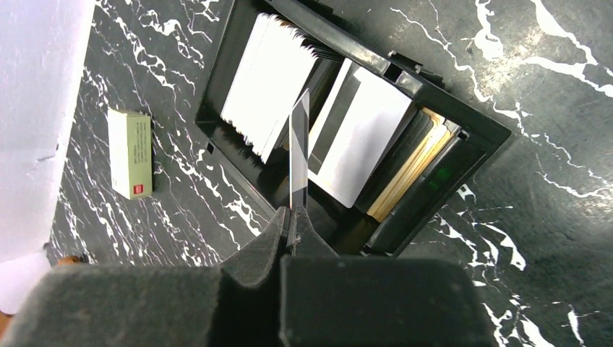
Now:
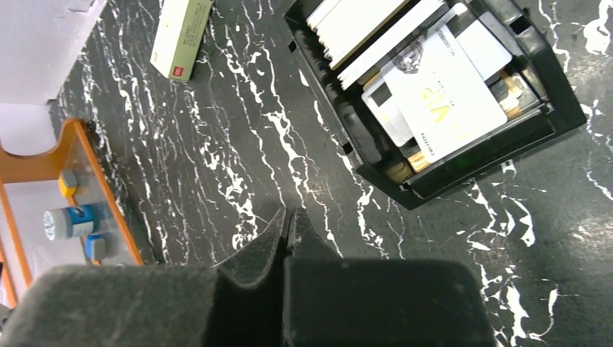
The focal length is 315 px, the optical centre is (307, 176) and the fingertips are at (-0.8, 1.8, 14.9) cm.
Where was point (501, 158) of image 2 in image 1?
[454, 186]
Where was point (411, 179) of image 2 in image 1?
[376, 233]
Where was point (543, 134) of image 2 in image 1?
[478, 155]
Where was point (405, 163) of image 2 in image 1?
[366, 218]
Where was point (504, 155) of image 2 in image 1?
[456, 181]
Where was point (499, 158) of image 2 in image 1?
[453, 186]
